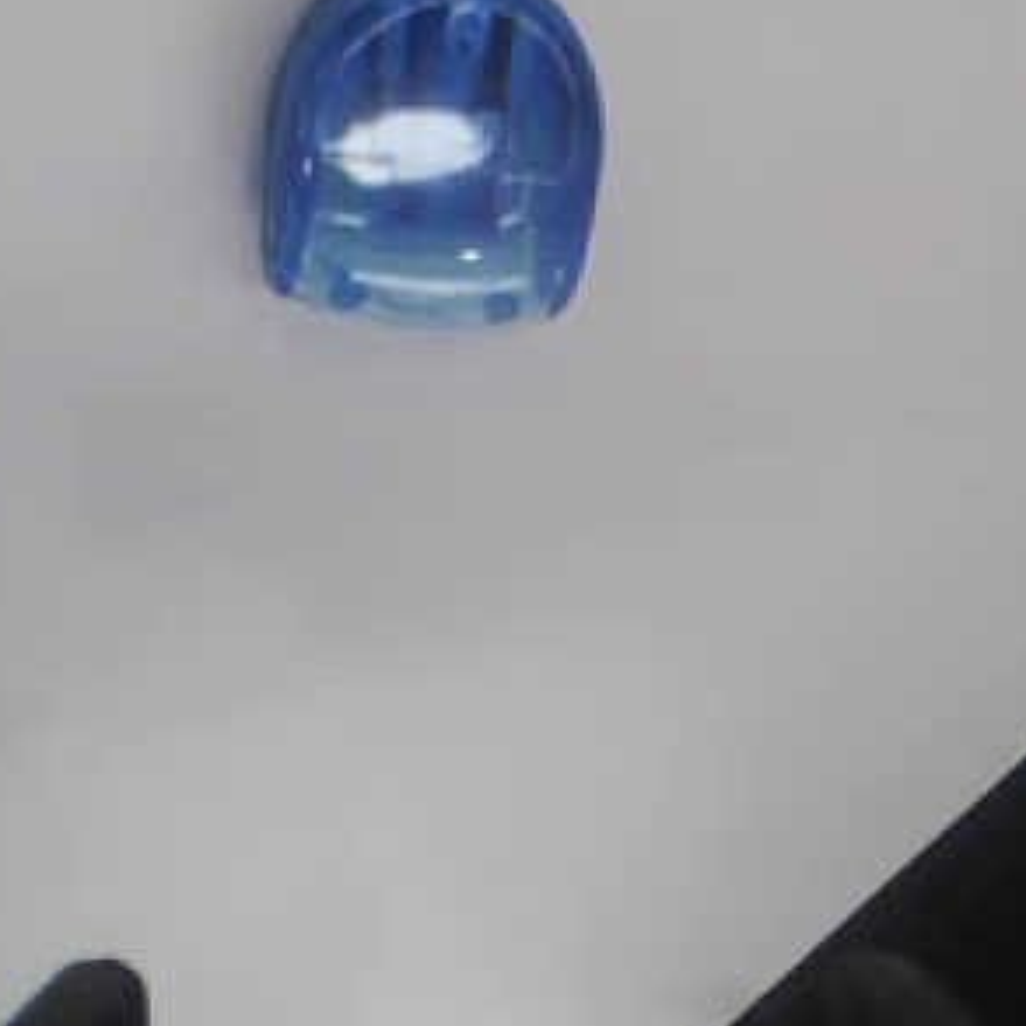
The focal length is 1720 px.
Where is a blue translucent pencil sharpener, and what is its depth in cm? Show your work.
Location: (435, 113)
Edge pixels: (270, 116), (599, 163)
Apparent size = sqrt((599 - 270)^2 + (163 - 116)^2) = 332 px
Actual size ≈ 3.6 cm
Distance = focal length * actual size / apparent size = 1720 * 3.6 / 332 = 18.7 cm
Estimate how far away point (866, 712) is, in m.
0.249
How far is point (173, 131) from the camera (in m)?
0.194
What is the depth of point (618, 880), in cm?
25.1
